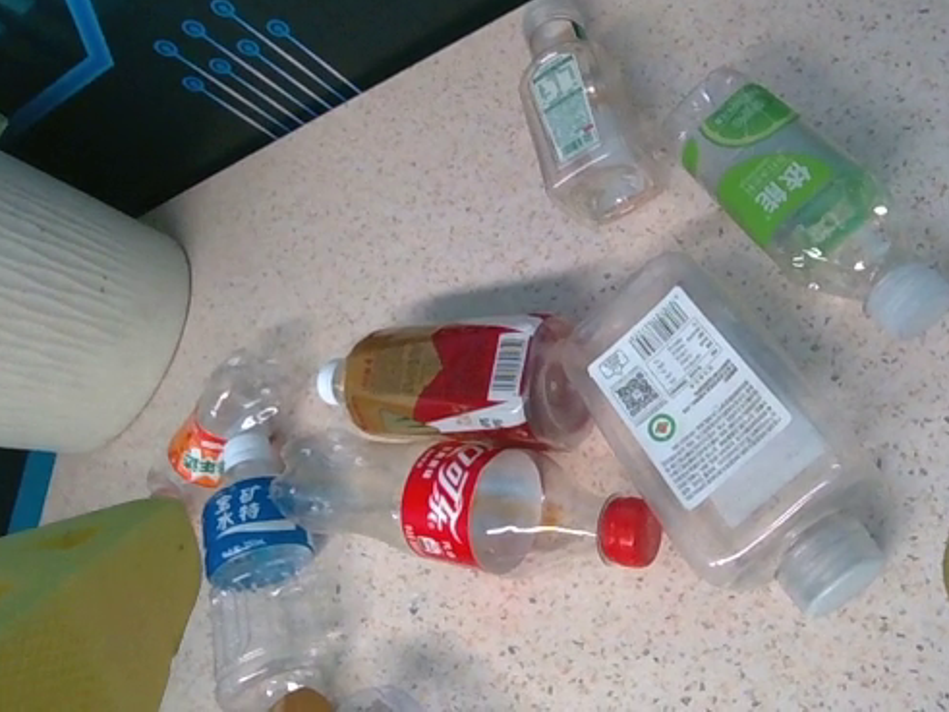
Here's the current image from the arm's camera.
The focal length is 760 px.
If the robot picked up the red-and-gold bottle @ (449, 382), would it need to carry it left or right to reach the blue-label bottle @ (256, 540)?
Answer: left
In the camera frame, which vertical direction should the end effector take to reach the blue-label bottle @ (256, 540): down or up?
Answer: down
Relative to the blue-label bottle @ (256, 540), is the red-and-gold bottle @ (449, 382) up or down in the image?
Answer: up
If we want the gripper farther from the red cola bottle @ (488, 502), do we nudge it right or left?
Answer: right
